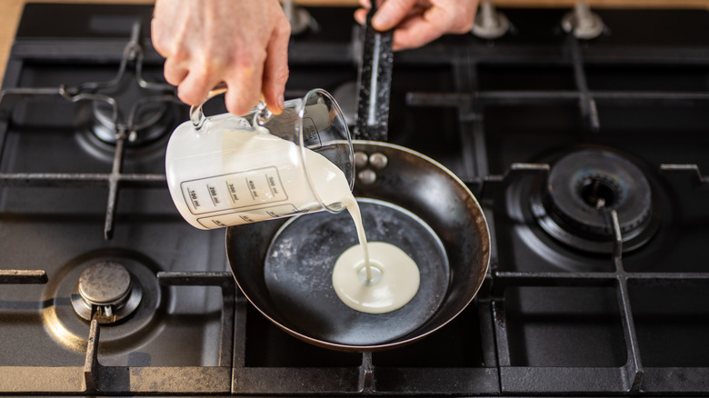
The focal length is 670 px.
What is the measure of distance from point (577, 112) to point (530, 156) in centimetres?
12

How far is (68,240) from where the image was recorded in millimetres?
846

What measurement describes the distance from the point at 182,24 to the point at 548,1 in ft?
2.41

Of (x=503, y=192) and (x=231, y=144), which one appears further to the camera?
(x=503, y=192)

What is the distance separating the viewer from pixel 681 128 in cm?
99

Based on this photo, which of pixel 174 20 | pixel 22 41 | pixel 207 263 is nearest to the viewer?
pixel 174 20

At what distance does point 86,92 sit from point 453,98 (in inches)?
20.7

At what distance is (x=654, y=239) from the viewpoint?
0.87 metres

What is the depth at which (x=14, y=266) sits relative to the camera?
2.68 ft

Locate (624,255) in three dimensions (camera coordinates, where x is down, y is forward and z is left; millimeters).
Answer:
(73, 854, -347)

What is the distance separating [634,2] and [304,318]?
811 mm

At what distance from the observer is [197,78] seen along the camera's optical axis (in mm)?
643

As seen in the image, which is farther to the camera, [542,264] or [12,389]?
[542,264]

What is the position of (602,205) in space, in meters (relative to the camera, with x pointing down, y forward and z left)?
(0.01, 0.86, -0.32)

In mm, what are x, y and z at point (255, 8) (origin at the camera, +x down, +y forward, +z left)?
(-190, 667, 99)

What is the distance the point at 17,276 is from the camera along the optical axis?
0.74 meters

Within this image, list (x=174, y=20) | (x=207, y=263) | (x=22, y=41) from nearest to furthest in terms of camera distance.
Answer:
1. (x=174, y=20)
2. (x=207, y=263)
3. (x=22, y=41)

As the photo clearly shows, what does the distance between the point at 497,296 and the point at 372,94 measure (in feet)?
0.99

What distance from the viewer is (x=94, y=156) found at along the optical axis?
0.92 m

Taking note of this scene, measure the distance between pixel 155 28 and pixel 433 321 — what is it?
436 millimetres

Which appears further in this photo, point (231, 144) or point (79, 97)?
point (79, 97)

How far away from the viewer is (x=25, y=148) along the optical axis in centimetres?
92

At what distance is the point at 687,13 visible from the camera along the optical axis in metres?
1.09
